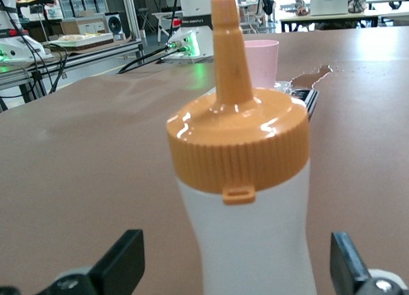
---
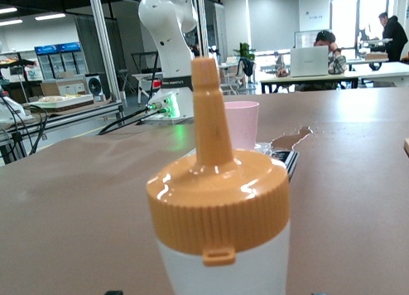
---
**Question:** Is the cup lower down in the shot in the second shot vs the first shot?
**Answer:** Yes.

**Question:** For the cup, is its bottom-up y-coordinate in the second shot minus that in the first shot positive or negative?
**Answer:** Negative.

